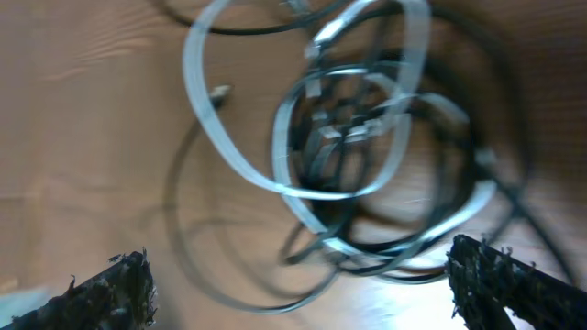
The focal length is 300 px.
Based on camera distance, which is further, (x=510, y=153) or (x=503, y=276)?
(x=510, y=153)

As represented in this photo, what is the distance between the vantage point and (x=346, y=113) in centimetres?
20.3

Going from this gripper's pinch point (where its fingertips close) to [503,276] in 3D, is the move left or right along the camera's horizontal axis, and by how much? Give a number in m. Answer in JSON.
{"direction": "right", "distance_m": 0.051}

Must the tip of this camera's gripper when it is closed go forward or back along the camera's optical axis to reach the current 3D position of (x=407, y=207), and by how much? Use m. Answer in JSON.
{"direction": "forward", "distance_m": 0.082}

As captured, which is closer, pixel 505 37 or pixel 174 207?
pixel 505 37

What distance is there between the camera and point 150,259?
37.2cm

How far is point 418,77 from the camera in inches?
6.82

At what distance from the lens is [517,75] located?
0.144 meters

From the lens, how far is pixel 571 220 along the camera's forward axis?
132mm

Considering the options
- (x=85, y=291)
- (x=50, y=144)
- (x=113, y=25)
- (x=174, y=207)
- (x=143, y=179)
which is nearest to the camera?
(x=85, y=291)

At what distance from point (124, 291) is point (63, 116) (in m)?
0.686

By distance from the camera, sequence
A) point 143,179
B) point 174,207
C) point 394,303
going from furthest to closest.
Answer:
point 143,179 > point 174,207 > point 394,303

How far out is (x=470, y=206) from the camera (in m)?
0.156

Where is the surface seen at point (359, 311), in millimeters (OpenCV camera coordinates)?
(46, 97, 195)

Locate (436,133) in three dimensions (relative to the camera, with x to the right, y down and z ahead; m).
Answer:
(0.082, -0.017, 0.167)

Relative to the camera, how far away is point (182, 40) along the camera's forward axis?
0.331 m

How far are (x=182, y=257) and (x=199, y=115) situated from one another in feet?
0.511

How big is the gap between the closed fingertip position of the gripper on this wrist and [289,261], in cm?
14.4

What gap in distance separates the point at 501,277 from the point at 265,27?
0.241m

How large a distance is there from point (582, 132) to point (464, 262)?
100 mm

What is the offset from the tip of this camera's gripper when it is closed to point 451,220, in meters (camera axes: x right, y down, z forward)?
(0.088, -0.004, 0.067)

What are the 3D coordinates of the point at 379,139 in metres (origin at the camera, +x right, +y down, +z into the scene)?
(0.056, -0.015, 0.188)

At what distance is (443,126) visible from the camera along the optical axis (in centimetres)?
16.5

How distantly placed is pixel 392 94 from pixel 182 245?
26.6 cm

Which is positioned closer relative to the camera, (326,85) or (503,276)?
(503,276)

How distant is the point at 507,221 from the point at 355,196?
0.083m

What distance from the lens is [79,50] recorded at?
551mm
